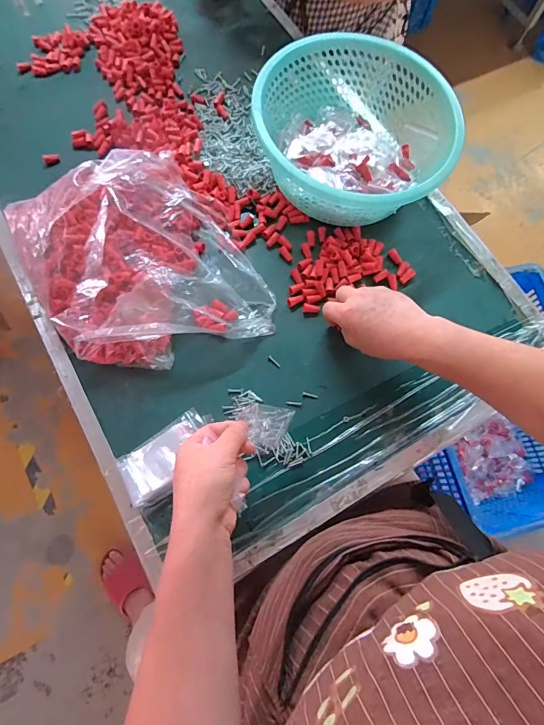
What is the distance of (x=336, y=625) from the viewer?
12.25 inches

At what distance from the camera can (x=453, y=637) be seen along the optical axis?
21.2cm

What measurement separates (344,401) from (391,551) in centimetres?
18.7

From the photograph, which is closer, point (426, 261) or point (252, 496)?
point (252, 496)

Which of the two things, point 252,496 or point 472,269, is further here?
point 472,269

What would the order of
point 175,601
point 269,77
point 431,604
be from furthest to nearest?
1. point 269,77
2. point 175,601
3. point 431,604

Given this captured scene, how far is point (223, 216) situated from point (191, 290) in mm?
146

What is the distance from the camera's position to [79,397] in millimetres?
495

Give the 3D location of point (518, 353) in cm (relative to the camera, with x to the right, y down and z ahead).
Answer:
(22.9, -0.8, 36.0)

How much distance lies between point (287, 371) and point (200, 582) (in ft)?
0.891

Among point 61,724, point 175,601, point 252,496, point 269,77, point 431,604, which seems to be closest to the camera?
point 431,604

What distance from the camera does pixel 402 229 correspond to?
1.878 feet

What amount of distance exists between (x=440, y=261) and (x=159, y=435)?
1.491 ft

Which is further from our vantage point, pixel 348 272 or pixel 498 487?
pixel 498 487

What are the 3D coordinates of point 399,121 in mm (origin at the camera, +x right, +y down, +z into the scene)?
(195, -370, 596)

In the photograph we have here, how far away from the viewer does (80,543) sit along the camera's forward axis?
3.690 feet

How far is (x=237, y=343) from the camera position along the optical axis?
1.700 ft

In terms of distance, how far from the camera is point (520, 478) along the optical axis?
1186 millimetres

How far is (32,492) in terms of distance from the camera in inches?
45.33

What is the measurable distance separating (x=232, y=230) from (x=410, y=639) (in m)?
0.509

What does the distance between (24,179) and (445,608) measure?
2.452 ft

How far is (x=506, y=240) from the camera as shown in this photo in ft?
5.106

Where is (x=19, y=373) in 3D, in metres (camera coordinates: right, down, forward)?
(-0.824, 0.035, 1.265)
